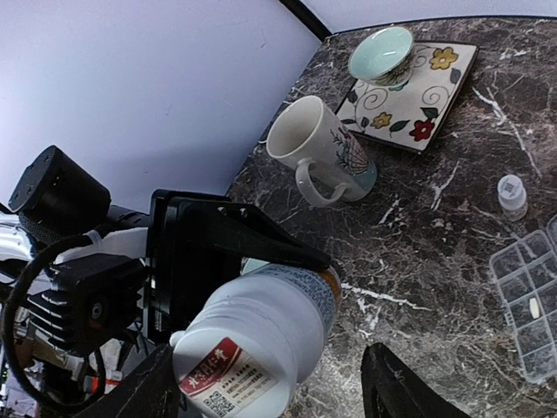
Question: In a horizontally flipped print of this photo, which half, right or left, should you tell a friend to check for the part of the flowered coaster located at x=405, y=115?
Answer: left

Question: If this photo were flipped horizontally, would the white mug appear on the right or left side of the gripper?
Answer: left

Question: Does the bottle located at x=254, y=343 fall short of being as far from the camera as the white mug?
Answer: yes

